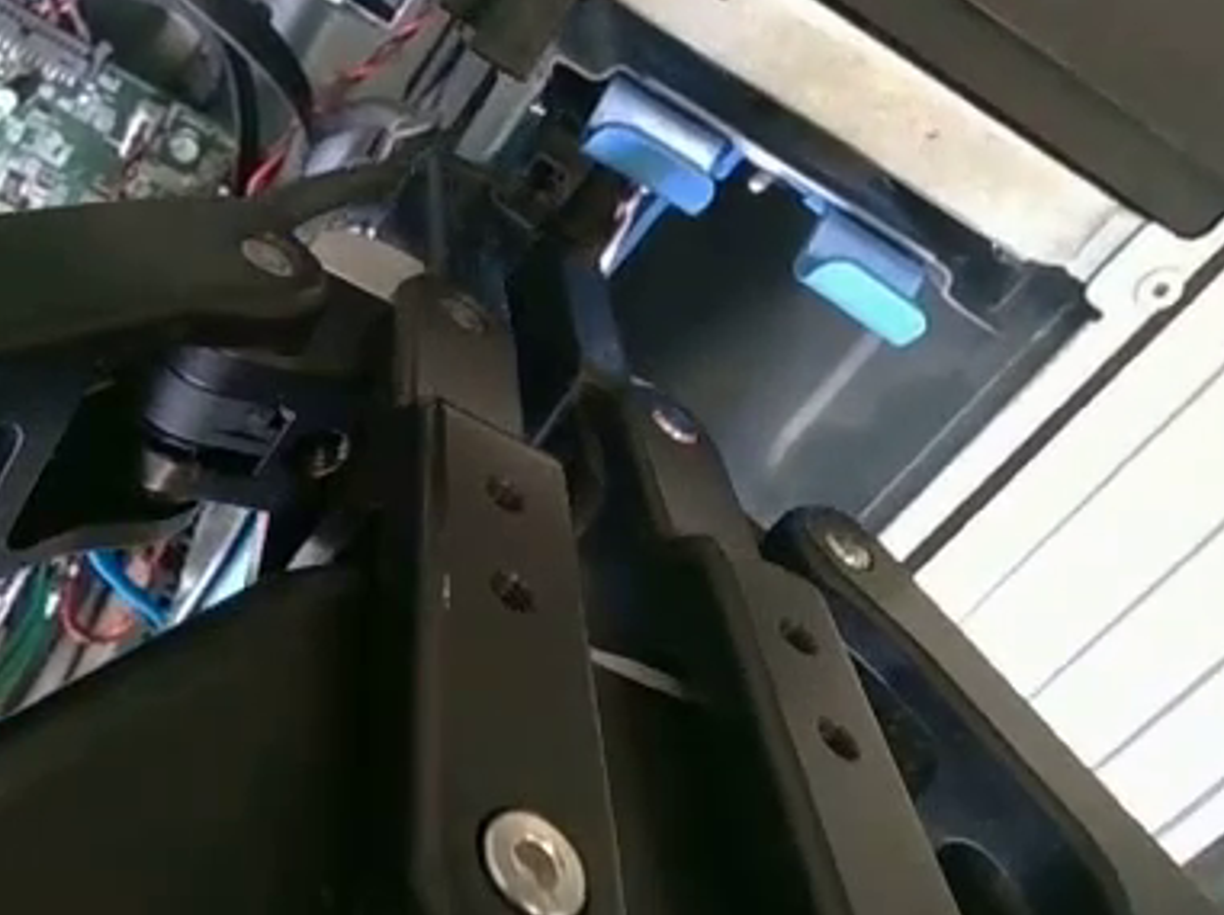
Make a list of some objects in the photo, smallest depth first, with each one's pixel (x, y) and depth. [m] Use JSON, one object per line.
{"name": "blue plastic latch", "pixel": [631, 133], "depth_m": 0.147}
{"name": "blue plastic latch", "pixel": [843, 261], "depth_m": 0.151}

